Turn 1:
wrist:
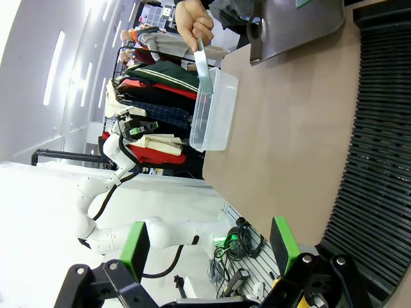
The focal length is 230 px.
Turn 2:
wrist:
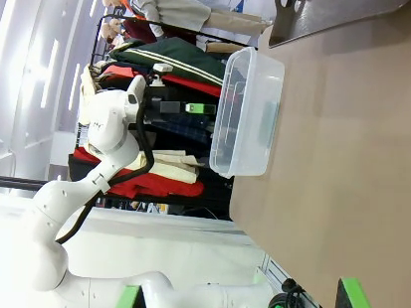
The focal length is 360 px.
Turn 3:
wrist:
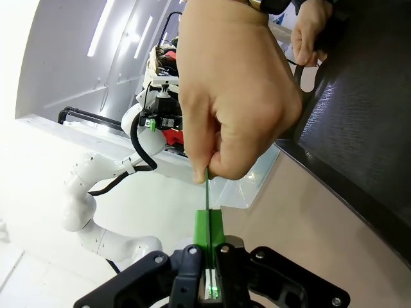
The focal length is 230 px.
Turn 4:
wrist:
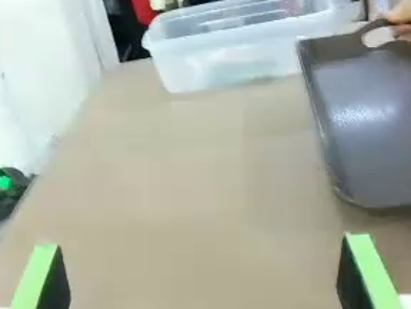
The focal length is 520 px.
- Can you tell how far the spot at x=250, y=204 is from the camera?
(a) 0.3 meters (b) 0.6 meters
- b
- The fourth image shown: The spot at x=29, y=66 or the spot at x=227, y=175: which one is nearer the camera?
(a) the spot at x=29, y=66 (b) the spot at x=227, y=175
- b
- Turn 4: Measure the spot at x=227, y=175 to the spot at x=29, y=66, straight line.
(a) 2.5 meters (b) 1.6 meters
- b
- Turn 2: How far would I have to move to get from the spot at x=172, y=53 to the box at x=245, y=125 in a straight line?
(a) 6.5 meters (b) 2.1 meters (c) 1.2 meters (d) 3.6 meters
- c
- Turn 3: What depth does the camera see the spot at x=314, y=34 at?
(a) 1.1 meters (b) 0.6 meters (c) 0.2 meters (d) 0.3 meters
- d
